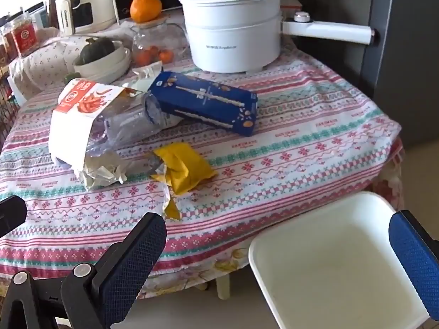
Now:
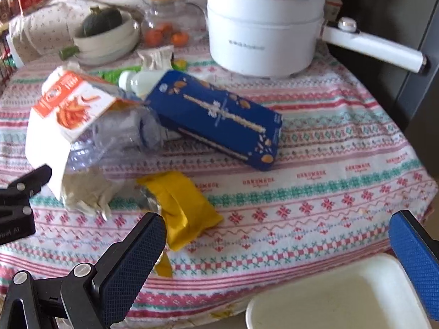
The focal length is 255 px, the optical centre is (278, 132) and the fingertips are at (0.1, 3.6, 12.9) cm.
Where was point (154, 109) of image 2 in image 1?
[154, 95]
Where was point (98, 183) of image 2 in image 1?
[113, 160]
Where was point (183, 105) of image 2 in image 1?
[176, 93]
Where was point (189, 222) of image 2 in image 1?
[190, 173]
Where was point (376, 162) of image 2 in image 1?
[342, 117]
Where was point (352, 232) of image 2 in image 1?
[326, 167]
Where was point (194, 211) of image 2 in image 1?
[193, 166]
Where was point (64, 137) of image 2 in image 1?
[86, 119]
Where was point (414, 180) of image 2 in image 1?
[377, 124]
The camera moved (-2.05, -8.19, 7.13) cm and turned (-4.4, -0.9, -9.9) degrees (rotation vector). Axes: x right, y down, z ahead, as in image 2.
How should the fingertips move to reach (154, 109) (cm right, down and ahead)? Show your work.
Same point in image 1: (154, 95)
Lens distortion: noticeable, but triangulation still works here
With the camera's turn undone = (154, 95) rotated by (4.4, 0.9, 9.9) degrees = (167, 54)
Disparity in y = 54 − 109 = -55 px
Pixels from centre = 54 − 132 = -78 px
Depth = (focal length × move down − pixels from centre × move ahead) / disparity = (255 × (-8.19) − (-78) × 7.13) / (-55) = (-2088.45 − (-556.14)) / (-55) = -1532.31 / (-55) = 27.9 cm
Right of the camera ≈ -14.9 cm
Down from the camera ≈ -2.8 cm
From the fingertips = (right, down, depth) − fingertips = (-14.9, -2.8, 27.9) − (0.1, 3.6, 12.9) = (-15.0, -6.4, 15.0) cm
Between the fingers? no
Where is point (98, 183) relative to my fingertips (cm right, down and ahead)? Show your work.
Same point in image 1: (113, 160)
Lens distortion: too large to triangulate
Depth by eye ≈ 22.8 cm
Right of the camera ≈ -20.1 cm
Down from the camera ≈ 5.7 cm
From the fingertips = (right, down, depth) − fingertips = (-20.1, 5.7, 22.8) − (0.1, 3.6, 12.9) = (-20.2, 2.1, 9.9) cm
Between the fingers? no
